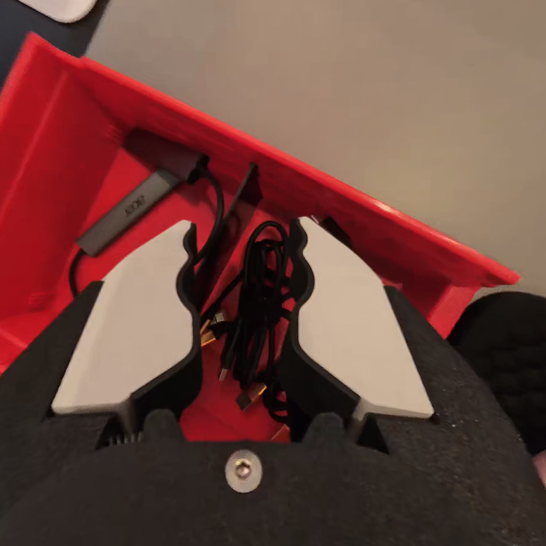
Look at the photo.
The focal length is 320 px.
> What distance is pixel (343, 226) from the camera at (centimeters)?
Approx. 21.6 cm
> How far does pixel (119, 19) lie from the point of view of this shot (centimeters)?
Approx. 25.0 cm
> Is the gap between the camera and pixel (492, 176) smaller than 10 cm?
No
